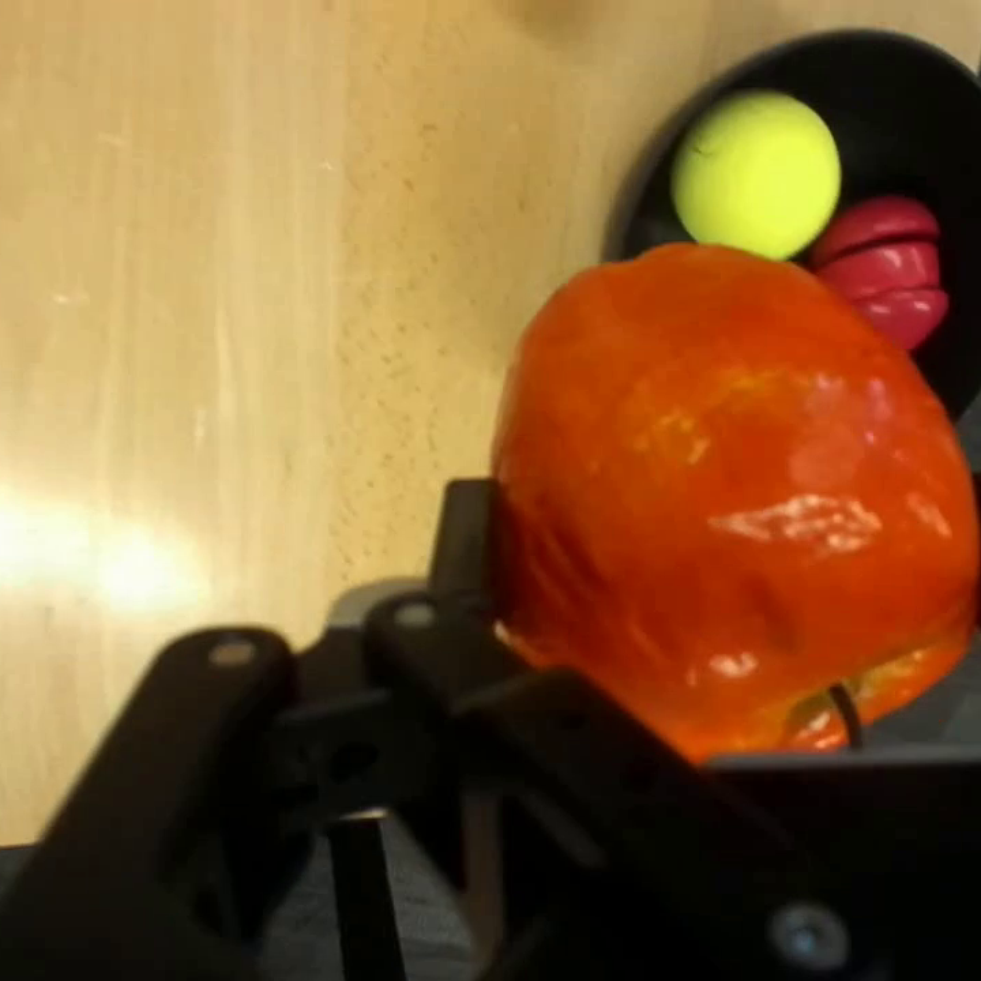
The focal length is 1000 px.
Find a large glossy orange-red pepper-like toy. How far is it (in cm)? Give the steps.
Position in the image: (740, 450)
Opposite edges: (503, 510), (973, 488)
Size in the image = √((973 − 503)² + (510 − 488)²) = 471 px
True size ≈ 6.7 cm
Distance from the camera = focal length × true size / size in the image = 1000 × 6.7 / 471 = 14.2 cm
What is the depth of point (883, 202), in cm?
38.6
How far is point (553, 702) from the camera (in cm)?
9.4
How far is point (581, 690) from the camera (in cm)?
9.6
